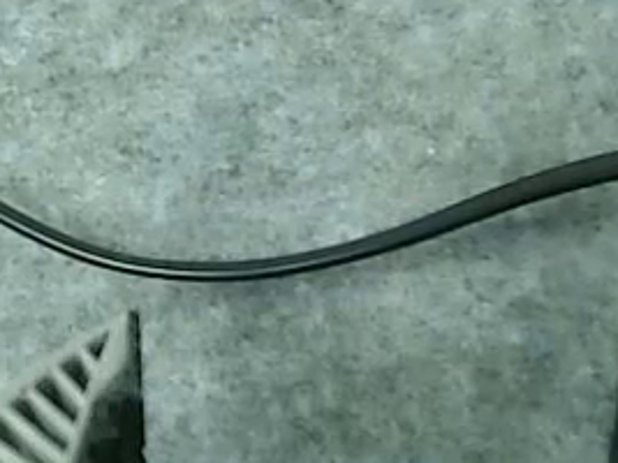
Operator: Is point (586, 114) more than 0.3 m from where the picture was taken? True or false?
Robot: False
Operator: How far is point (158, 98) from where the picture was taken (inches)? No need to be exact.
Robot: About 8 in
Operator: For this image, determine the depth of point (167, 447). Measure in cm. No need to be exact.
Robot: About 17 cm
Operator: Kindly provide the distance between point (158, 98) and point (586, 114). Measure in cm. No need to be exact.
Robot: About 8 cm
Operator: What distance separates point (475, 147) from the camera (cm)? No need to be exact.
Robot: About 18 cm
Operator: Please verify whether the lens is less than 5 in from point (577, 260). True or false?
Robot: False
